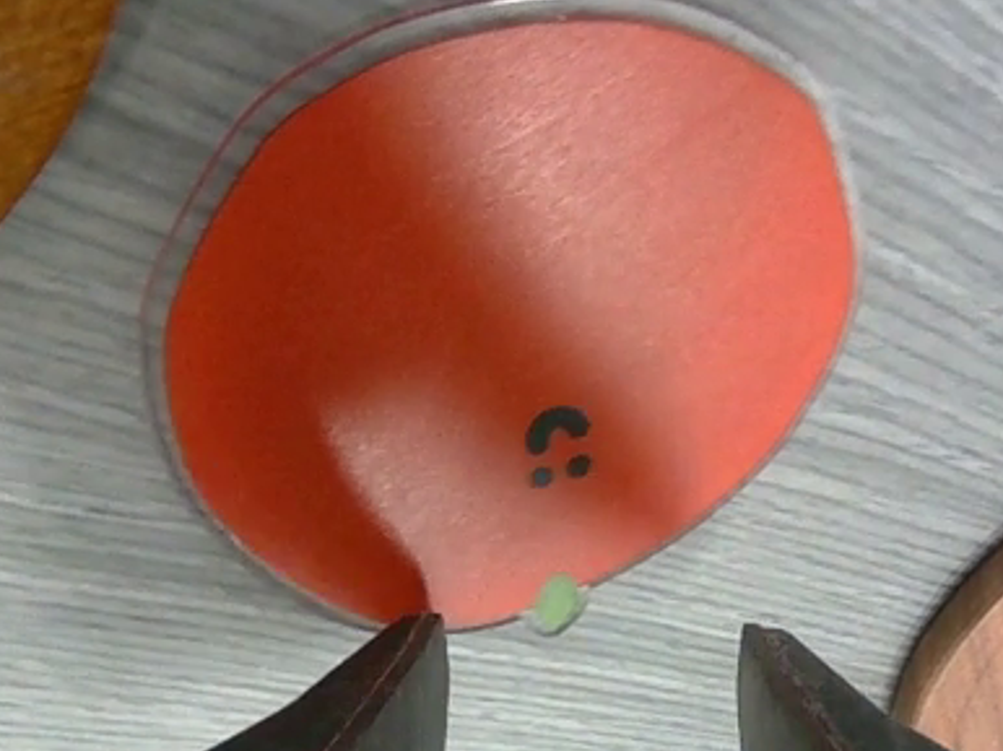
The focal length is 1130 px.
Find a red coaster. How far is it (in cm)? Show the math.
Position in the image: (513, 302)
Edges: (177, 449), (840, 176)
Size in pixels = √((840 − 177)² + (449 − 176)²) = 717 px
True size ≈ 8.4 cm
Distance = focal length × true size ÷ size in pixels = 1130 × 8.4 ÷ 717 = 13.2 cm
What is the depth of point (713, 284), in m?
0.140
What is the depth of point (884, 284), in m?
0.152
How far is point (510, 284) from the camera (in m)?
0.129
